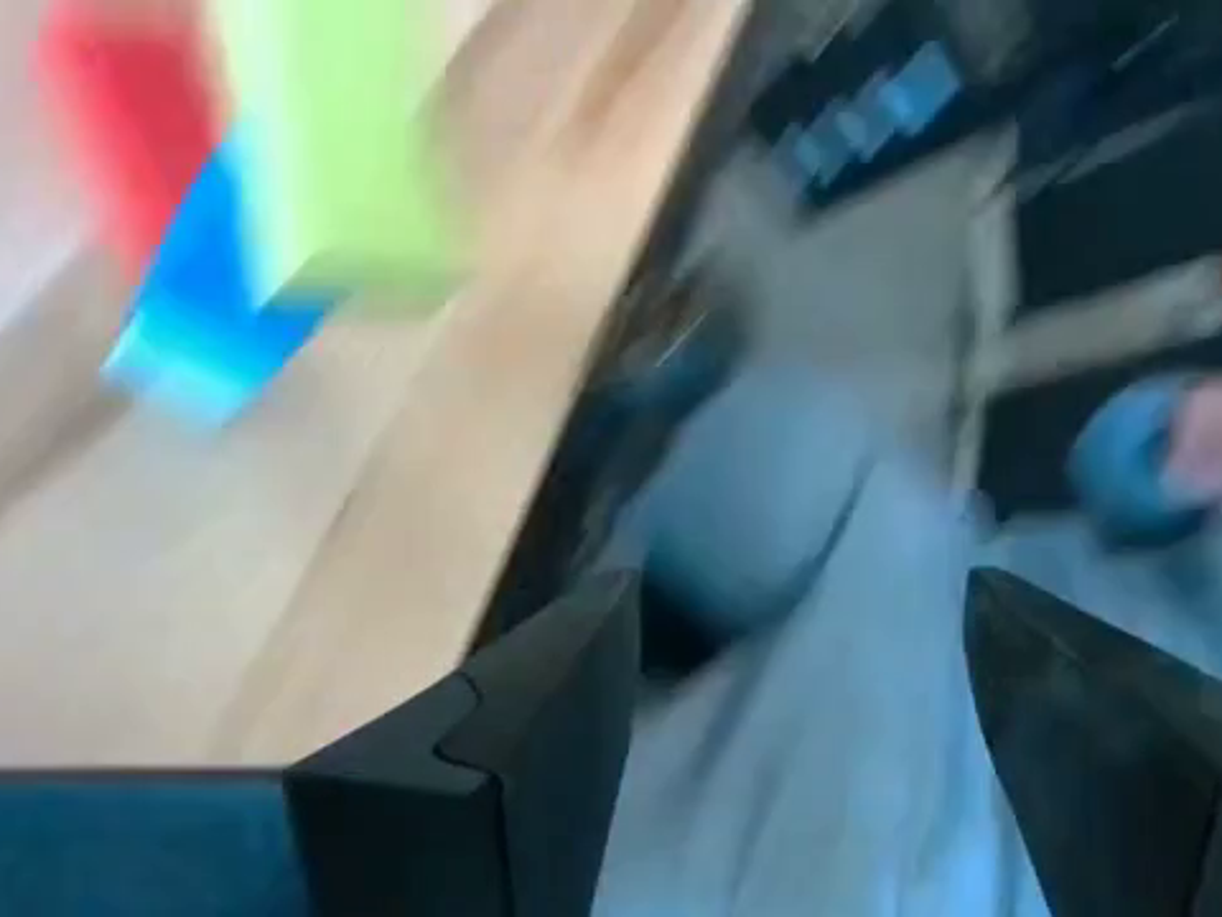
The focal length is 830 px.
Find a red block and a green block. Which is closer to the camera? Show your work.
Red block: pixel (123, 64), depth ≈ 19.9 cm
Green block: pixel (350, 230), depth ≈ 13.6 cm
Comparison: 13.6 < 19.9
Closer: green block
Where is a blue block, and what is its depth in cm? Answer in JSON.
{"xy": [207, 345], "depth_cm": 18.4}
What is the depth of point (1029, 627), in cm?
8.8
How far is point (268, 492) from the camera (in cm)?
21.8
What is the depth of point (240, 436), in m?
0.215
